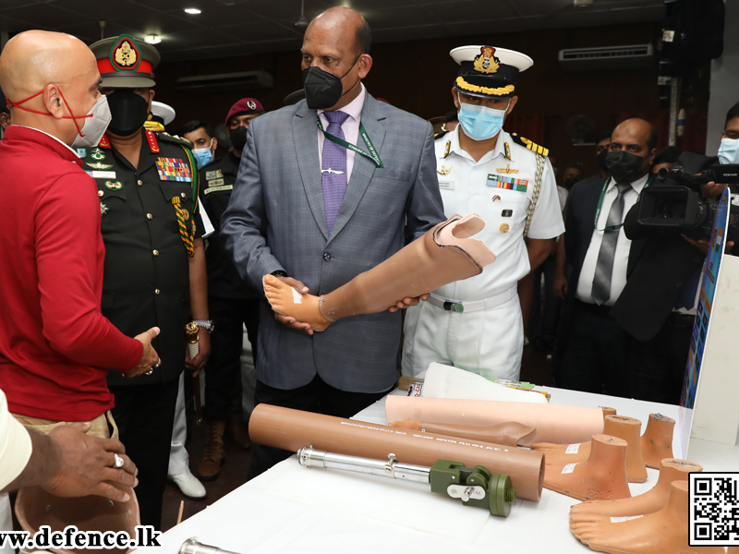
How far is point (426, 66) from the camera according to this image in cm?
746

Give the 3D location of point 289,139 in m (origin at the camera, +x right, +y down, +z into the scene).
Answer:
(-0.23, -0.40, 1.77)

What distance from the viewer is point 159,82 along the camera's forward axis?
29.3 ft

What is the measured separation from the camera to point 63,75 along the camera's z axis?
4.43 ft

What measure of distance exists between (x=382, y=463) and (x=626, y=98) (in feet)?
21.6

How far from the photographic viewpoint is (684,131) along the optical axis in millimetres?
6156

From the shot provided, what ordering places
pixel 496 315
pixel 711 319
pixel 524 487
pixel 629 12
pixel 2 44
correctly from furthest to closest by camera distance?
1. pixel 2 44
2. pixel 629 12
3. pixel 496 315
4. pixel 711 319
5. pixel 524 487

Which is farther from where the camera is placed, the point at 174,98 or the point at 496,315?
the point at 174,98

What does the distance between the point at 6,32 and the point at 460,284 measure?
313 inches

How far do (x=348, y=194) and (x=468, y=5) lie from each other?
5.20 m

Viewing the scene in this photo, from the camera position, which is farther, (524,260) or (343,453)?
(524,260)

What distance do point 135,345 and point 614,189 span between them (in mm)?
2259

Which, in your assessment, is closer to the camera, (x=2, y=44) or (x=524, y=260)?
(x=524, y=260)

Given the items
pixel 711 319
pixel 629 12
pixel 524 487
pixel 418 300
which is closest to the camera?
pixel 524 487

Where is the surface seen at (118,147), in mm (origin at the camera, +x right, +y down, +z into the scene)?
(-802, -415, 1927)

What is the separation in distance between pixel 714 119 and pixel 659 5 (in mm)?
1803

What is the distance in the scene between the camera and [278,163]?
1.75 metres

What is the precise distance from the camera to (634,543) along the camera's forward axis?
0.95m

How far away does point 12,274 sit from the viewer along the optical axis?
127cm

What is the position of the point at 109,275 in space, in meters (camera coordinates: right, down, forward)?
(-0.78, 0.00, 1.80)

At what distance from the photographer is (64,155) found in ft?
4.44

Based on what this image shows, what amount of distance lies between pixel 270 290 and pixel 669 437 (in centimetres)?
99

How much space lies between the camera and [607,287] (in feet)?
8.46
